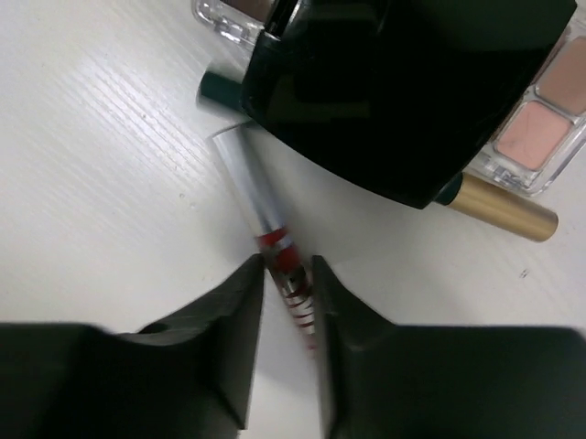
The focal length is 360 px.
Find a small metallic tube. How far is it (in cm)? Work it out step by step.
Position in the image: (257, 200)
Edge pixels: (257, 244), (287, 230)
Size in pixels = sqrt((287 - 257)^2 + (244 - 230)^2) = 33 px
Real size ≈ 1.3 cm
Distance = focal length * real size / size in pixels = 360 * 1.3 / 33 = 14.2 cm
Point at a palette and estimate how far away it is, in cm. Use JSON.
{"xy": [542, 134], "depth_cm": 12.4}
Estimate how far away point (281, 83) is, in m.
0.10
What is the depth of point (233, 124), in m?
0.13
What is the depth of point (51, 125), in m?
0.13
